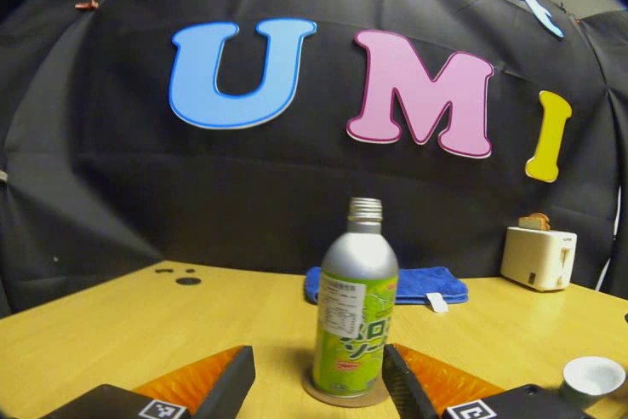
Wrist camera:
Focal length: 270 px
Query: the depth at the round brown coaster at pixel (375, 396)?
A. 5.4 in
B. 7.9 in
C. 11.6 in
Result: B
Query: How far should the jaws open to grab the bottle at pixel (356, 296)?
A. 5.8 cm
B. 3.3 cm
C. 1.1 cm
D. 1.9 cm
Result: A
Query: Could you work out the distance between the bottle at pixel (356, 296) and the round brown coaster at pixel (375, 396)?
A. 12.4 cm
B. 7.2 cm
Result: A
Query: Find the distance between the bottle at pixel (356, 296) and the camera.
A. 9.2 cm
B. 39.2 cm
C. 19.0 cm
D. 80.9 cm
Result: C
